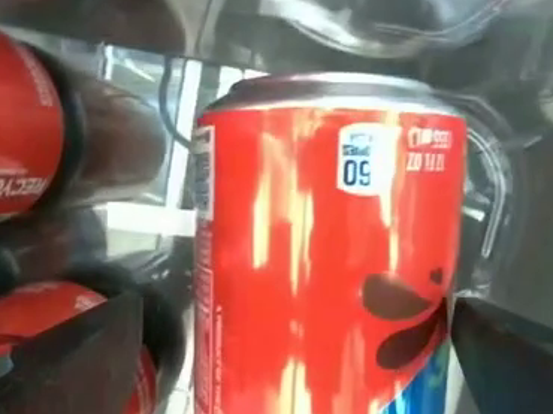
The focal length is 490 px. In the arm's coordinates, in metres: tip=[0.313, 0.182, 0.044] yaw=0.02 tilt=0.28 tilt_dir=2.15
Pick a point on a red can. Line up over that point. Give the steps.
Red can: at (326, 263)
Spot straight below the gripper: (300, 321)
Gap right in the picture ≈ 0.005 m
Gap up in the picture ≈ 0.017 m
Picture right, in the arm's axes = (cos(yaw), sin(yaw)) = (cos(0.02), sin(0.02)) = (1.000, 0.020)
Picture up, in the arm's axes = (-sin(yaw), cos(yaw)) = (-0.020, 1.000)
Move = gap right × picture right + gap up × picture up = 0.005 × (1.000, 0.020) + 0.017 × (-0.020, 1.000) = (0.005, 0.017) m
New position = tip + move = (0.313, 0.182) + (0.005, 0.017) = (0.318, 0.199) m
Length of the move = √(0.005² + 0.017²) = 0.018 m
Lined up to begin with (within 0.02 m)? 0.018 < 0.02, so yes
